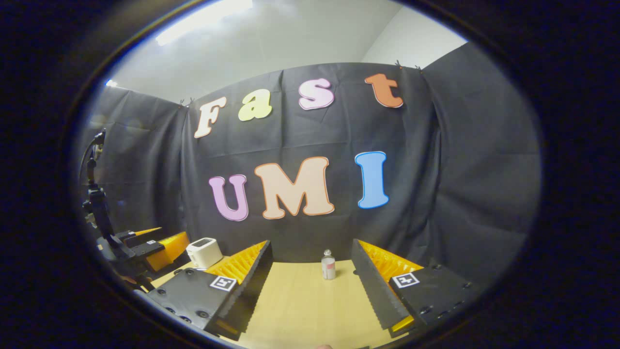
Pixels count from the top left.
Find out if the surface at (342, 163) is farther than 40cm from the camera yes
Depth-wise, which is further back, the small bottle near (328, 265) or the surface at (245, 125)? the surface at (245, 125)
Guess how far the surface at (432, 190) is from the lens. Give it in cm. 68.3cm
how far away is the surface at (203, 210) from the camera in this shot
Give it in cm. 84.2cm
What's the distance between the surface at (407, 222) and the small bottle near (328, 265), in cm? 50.6cm
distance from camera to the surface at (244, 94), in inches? 32.0in
